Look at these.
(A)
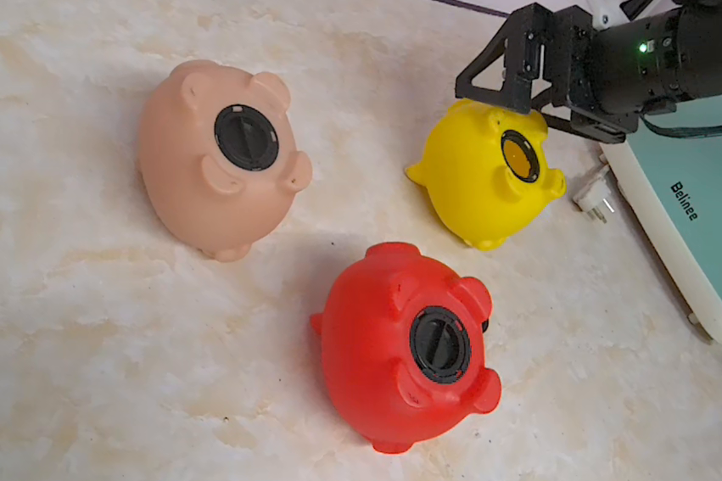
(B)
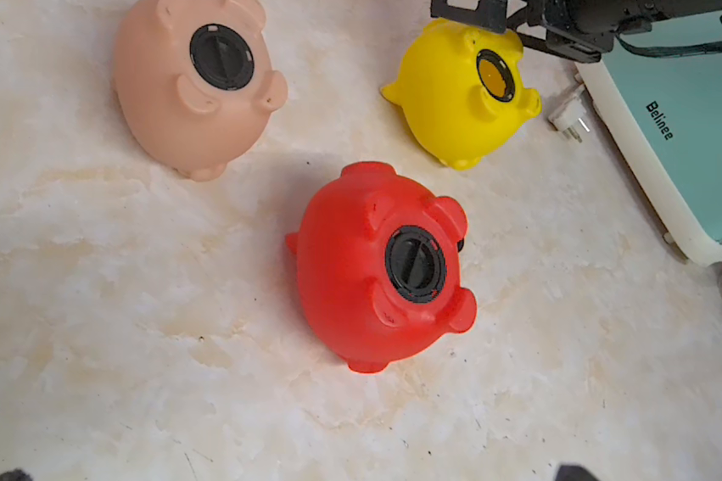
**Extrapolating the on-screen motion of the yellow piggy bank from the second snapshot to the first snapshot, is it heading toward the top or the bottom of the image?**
the bottom

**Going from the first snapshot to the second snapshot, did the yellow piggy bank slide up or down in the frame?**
up

